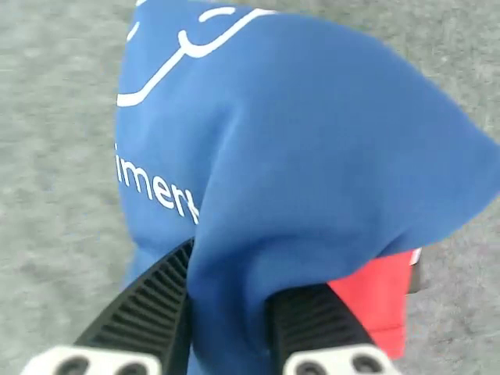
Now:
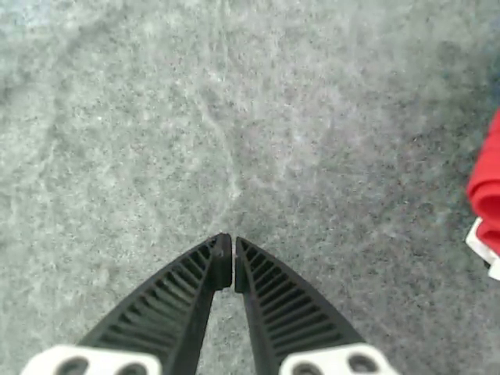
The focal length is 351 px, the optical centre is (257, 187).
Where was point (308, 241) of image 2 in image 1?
hidden
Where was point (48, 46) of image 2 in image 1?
out of view
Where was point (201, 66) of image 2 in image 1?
[14, 254]
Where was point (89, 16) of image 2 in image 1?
out of view
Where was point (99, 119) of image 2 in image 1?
out of view
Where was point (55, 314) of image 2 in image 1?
out of view
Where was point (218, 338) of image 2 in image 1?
out of view
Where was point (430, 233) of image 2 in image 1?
hidden
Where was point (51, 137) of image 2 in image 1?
out of view
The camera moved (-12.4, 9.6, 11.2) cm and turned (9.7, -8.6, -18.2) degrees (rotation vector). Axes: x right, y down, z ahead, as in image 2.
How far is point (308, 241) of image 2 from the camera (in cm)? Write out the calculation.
Match in image 1: hidden, so can't triangulate
Depth ≈ 14.6 cm
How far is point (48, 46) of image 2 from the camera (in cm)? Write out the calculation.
Match in image 1: out of view, so can't triangulate
Depth ≈ 16.1 cm
